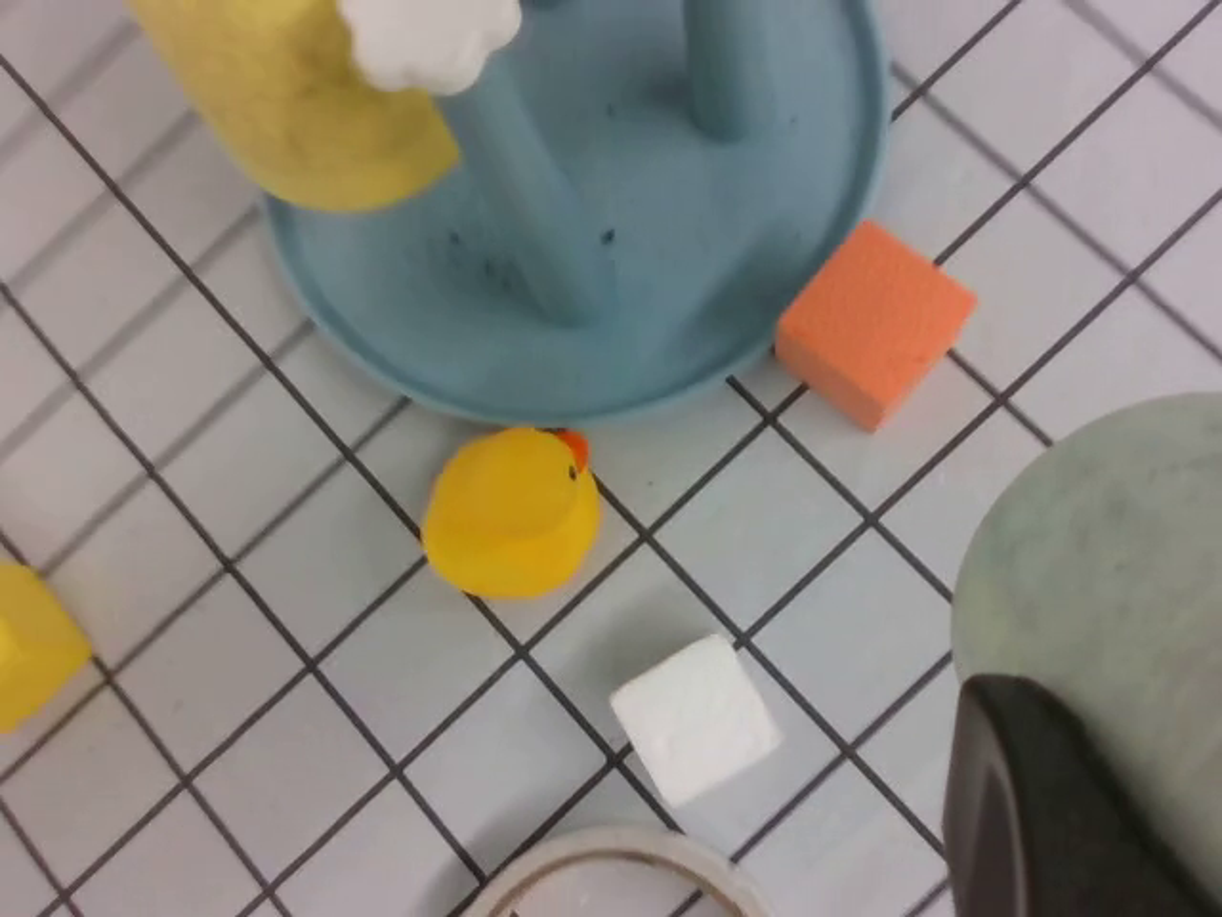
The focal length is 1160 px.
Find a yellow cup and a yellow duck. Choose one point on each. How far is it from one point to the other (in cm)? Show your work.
Yellow cup: at (308, 98), depth ≈ 24.9 cm
Yellow duck: at (506, 512), depth ≈ 30.1 cm
Difference in the image plane ≈ 9.8 cm
Depth difference = 30.1 − 24.9 = 5.2 cm
Distance = √(difference in the image plane² + depth difference²) = √(9.8² + 5.2²) = 11.1 cm
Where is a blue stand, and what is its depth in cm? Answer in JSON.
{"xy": [575, 287], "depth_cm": 32.1}
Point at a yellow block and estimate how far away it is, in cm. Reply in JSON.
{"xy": [29, 640], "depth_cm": 32.0}
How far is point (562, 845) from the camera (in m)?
0.300
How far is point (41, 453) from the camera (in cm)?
36.3
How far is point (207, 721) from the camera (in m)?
0.338
